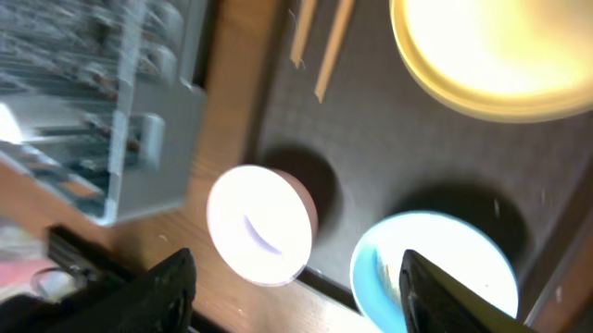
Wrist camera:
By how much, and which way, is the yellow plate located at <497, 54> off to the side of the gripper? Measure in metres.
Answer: Maybe 0.157 metres to the right.
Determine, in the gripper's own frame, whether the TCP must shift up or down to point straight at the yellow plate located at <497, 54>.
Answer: It's up.
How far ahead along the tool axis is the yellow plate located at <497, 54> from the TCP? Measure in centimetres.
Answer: 17.7 centimetres more.
